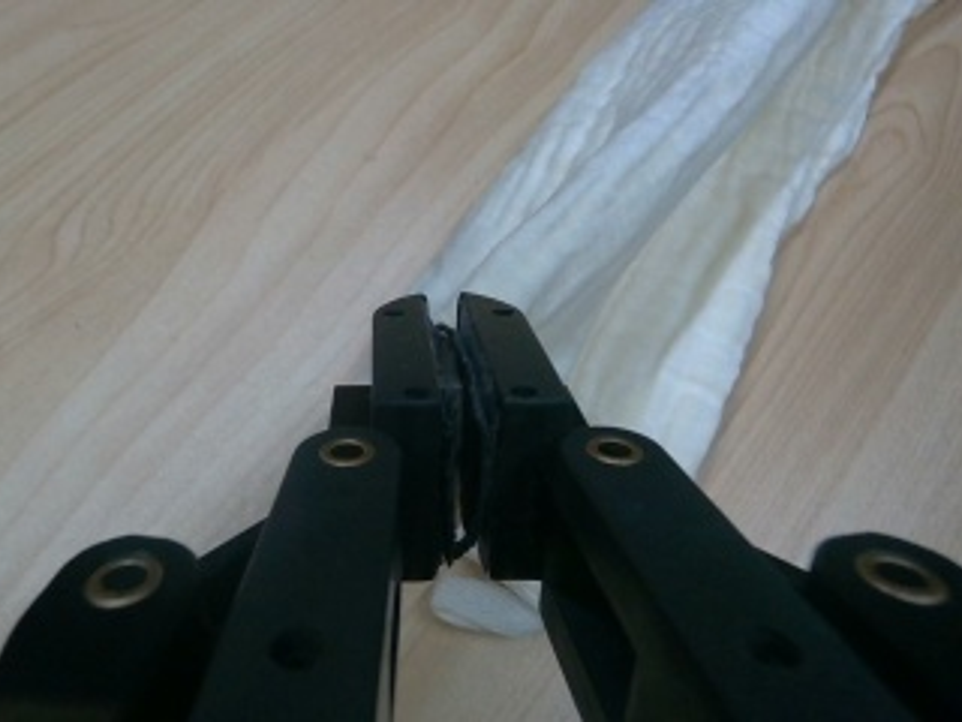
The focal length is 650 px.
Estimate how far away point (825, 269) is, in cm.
17.8
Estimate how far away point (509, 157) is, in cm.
19.7
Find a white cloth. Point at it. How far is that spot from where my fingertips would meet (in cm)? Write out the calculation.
Where the fingertips would meet: pixel (456, 398), depth ~ 11.2 cm
White cloth: pixel (623, 230), depth ~ 18.1 cm
Ahead = object depth - fingertip depth = 18.1 - 11.2 = 6.9 cm
Right of the fingertips ~ 5.3 cm
Down from the fingertips ~ -4.3 cm
Distance = sqrt(ahead**2 + right**2 + down**2) = sqrt(6.9**2 + 5.3**2 + (-4.3)**2) = 9.7 cm
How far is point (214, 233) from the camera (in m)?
0.18
